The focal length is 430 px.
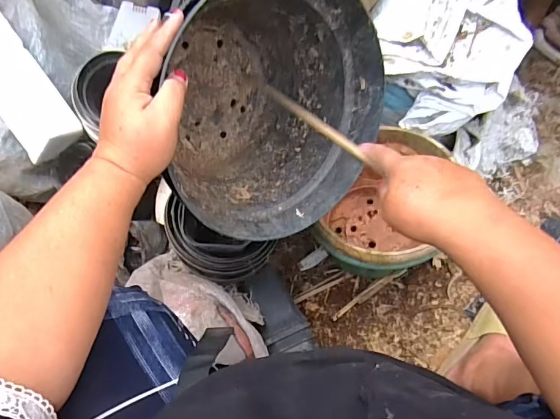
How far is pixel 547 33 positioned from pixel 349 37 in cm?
72.0

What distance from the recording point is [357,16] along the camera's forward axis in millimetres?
479

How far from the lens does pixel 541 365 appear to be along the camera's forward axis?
1.042 feet

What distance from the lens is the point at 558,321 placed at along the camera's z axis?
0.999 ft

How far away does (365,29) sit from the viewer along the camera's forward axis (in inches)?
19.17

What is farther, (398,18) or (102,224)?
(398,18)

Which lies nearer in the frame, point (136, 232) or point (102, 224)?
point (102, 224)

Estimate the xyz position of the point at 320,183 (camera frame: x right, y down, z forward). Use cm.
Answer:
(5.0, -3.1, 56.6)

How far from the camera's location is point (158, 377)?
14.15 inches

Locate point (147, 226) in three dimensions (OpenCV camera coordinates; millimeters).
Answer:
(-256, 33, 800)

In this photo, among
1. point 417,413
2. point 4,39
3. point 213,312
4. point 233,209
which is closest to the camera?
point 417,413

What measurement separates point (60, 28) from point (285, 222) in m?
0.59

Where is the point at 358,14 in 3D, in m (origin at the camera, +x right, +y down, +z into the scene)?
(0.079, -0.201, 0.476)

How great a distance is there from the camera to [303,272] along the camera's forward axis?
2.698ft

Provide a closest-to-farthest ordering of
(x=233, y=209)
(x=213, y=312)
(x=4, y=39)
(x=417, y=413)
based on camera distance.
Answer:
(x=417, y=413) → (x=233, y=209) → (x=213, y=312) → (x=4, y=39)

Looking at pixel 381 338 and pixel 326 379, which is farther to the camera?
pixel 381 338

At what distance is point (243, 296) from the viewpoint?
68.9cm

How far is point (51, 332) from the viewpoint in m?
0.28

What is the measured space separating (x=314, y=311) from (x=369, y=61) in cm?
45.0

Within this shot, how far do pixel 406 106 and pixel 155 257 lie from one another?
502 millimetres

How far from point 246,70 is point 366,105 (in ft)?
0.62

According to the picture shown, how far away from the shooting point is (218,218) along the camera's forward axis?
49.1 centimetres

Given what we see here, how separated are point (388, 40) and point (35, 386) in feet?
2.06
